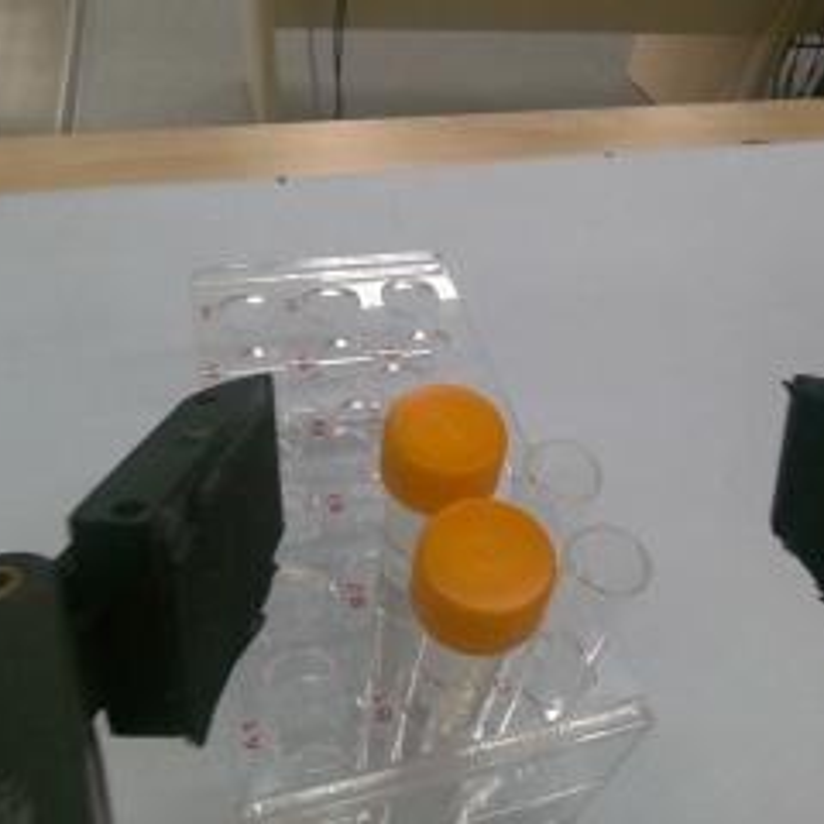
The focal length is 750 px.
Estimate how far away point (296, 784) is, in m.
0.130
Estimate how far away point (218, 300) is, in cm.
21.6
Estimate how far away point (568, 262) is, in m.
0.374
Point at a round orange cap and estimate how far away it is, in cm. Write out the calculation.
Position in the image: (482, 588)
Edges: (456, 651), (505, 504)
Apparent size = sqrt((505 - 456)^2 + (651 - 504)^2) = 155 px
Real size: about 2.3 cm
Depth = focal length * real size / apparent size = 750 * 2.3 / 155 = 11.1 cm
